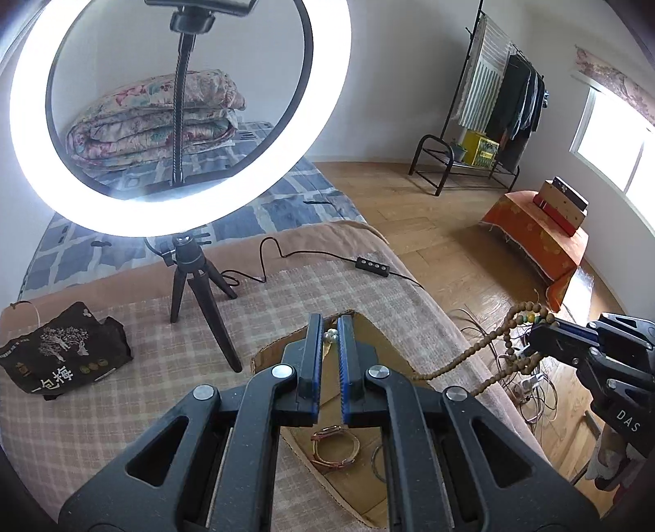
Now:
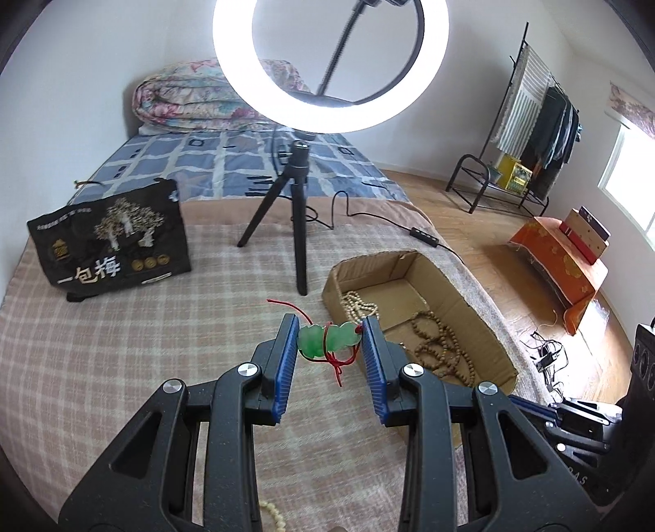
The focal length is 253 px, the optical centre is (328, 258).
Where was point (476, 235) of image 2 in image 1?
[445, 220]
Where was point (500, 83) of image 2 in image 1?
[457, 57]
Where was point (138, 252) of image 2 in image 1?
[81, 360]
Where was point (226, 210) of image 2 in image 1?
[154, 281]
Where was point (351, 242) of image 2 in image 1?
[285, 296]
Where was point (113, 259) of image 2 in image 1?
[64, 368]
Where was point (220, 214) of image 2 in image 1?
[150, 285]
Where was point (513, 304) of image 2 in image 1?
[490, 292]
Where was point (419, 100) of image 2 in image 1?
[370, 85]
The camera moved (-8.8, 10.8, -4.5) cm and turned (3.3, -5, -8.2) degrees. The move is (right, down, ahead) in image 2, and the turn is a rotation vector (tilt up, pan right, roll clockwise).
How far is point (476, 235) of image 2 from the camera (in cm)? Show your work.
Same point in image 1: (445, 220)
Lens distortion: too large to triangulate
Depth by eye ≈ 140.4 cm
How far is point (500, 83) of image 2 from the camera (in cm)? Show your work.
Same point in image 1: (457, 57)
Lens distortion: too large to triangulate
Depth by eye ≈ 141.6 cm
